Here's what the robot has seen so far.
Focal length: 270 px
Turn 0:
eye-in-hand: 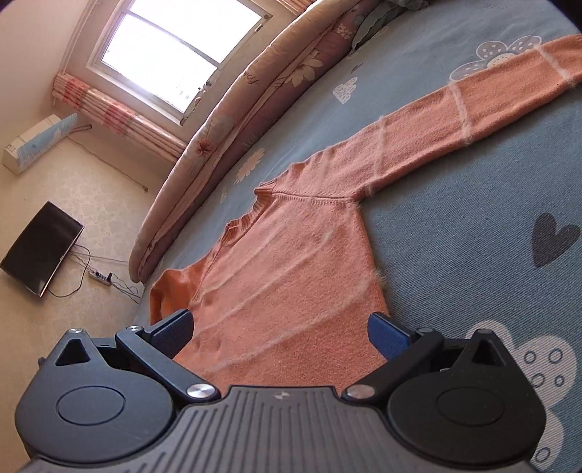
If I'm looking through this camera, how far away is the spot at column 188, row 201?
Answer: Its depth is about 1.136 meters.
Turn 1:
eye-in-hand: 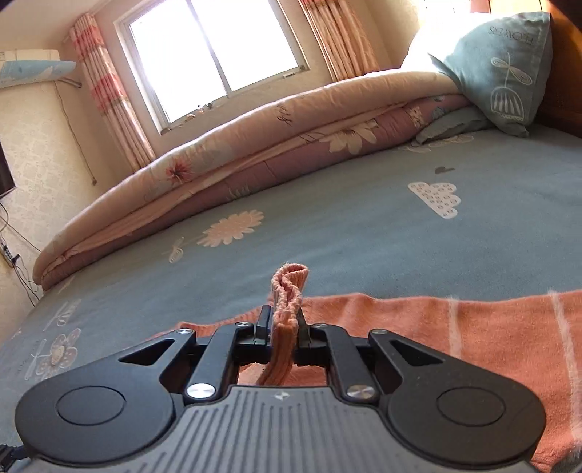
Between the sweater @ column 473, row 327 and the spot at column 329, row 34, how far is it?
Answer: Roughly 2.163 meters in a straight line.
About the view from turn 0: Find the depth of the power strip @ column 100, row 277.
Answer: 1.778 meters from the camera.
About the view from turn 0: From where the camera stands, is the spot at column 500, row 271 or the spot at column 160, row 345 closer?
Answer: Looks like the spot at column 160, row 345.
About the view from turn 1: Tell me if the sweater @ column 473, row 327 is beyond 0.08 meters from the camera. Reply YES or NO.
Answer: YES
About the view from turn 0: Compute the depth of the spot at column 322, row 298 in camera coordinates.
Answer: 0.251 meters, roughly.
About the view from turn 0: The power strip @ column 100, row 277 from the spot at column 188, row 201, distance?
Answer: Roughly 1.278 meters in a straight line.
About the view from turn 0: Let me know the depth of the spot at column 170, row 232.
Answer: The depth is 1.252 meters.
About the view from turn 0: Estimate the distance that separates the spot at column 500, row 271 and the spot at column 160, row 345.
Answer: About 0.196 meters.
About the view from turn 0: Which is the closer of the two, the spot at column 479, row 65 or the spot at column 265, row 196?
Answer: Closer: the spot at column 479, row 65
